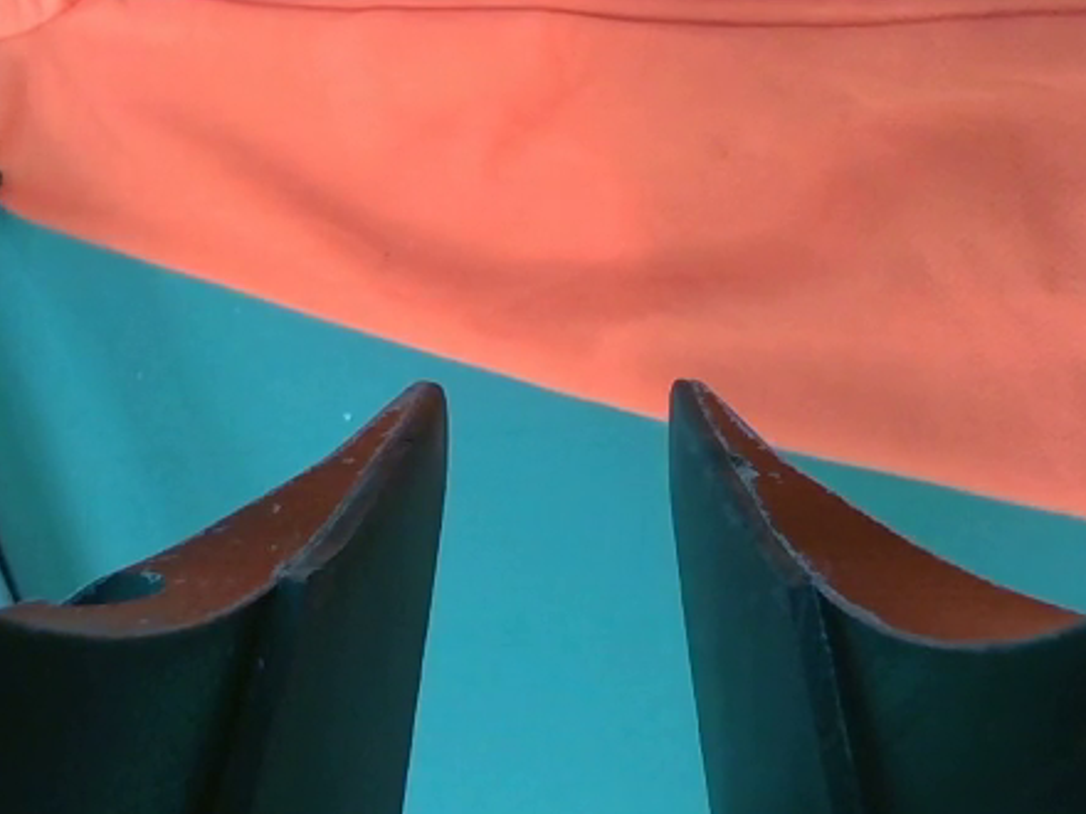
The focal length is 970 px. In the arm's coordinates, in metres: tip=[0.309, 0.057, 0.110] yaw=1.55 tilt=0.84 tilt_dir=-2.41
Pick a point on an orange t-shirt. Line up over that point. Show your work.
Orange t-shirt: at (857, 48)
Going straight down, the gripper lands at: (813, 257)
Gap right in the image ≈ 0.008 m
Gap up in the image ≈ 0.048 m
Image right, in the arm's axes = (cos(yaw), sin(yaw)) = (cos(1.55), sin(1.55)) = (0.021, 1.000)
Image up, in the arm's axes = (-sin(yaw), cos(yaw)) = (-1.000, 0.021)
Move = gap right · image right + gap up · image up = 0.008 · (0.021, 1.000) + 0.048 · (-1.000, 0.021) = (-0.048, 0.009) m
Target = tip + move = (0.309, 0.057) + (-0.048, 0.009) = (0.261, 0.066) m
Length of the move = √((-0.048)² + 0.009²) = 0.049 m
Lined up already (within 0.02 m)? 0.049 ≥ 0.02, so no
